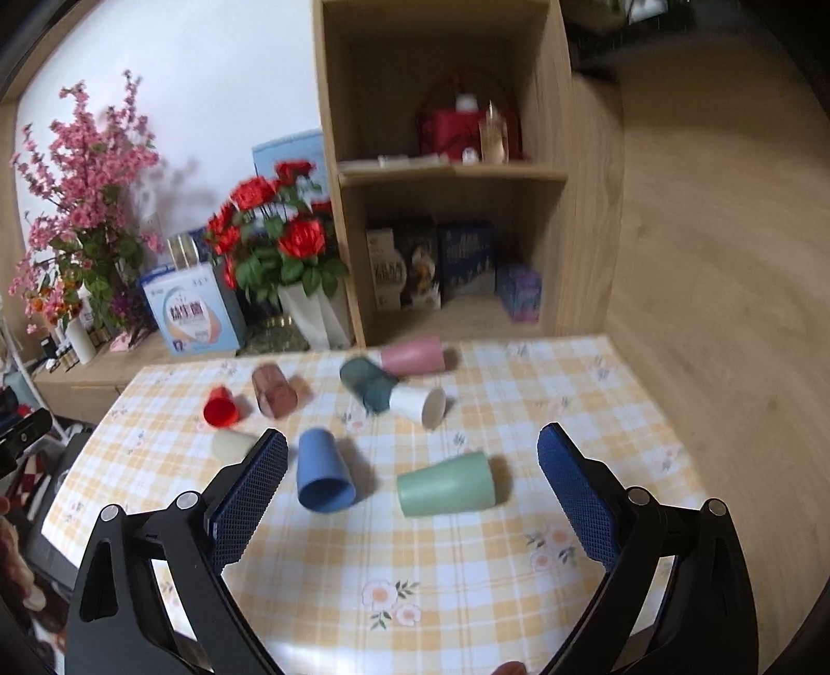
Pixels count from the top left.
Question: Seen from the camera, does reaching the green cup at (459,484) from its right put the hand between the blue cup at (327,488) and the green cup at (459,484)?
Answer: no

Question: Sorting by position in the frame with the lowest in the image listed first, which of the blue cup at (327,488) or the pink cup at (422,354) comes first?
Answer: the blue cup

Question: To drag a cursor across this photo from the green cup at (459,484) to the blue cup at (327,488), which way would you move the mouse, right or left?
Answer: left

